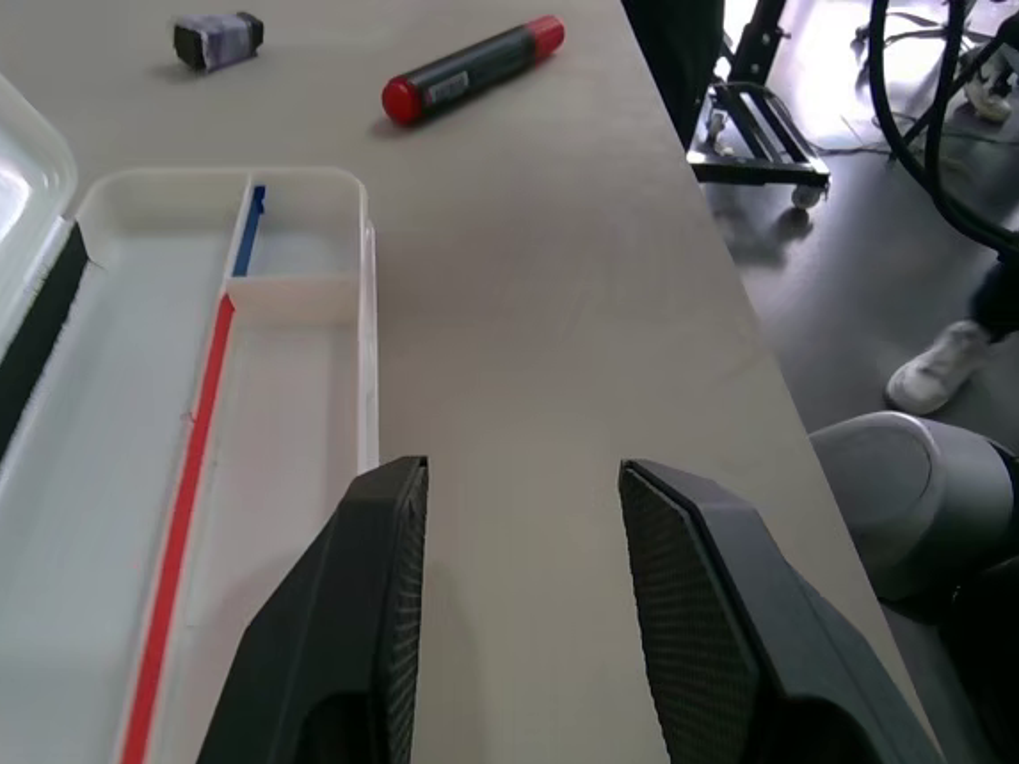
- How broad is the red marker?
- 2.0 cm
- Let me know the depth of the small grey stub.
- 32.0 cm
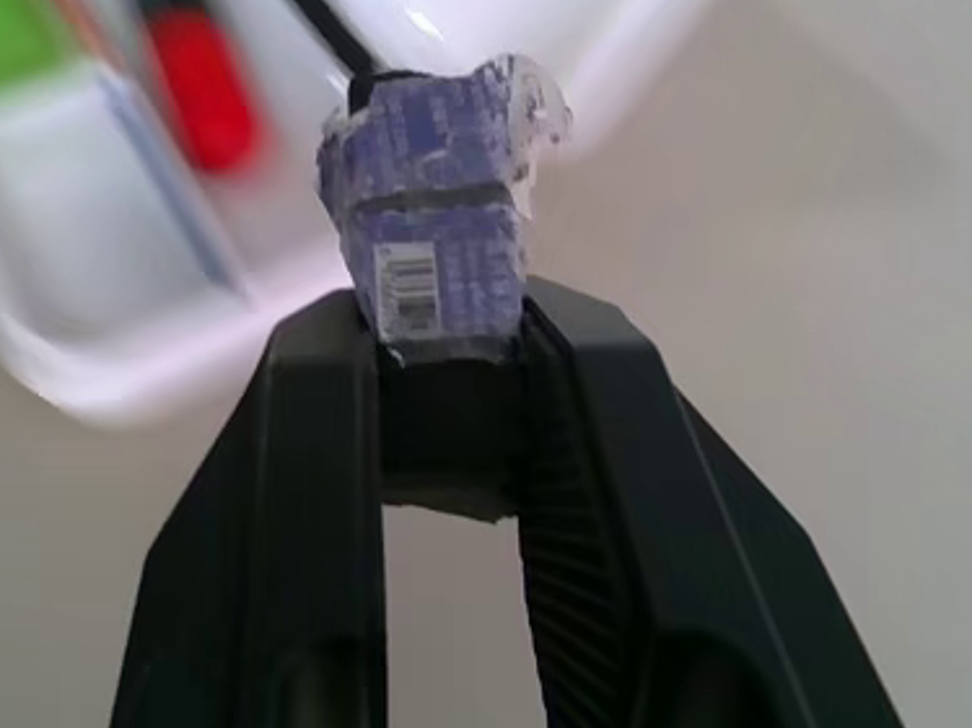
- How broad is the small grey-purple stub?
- 1.9 cm
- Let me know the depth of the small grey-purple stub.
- 8.5 cm
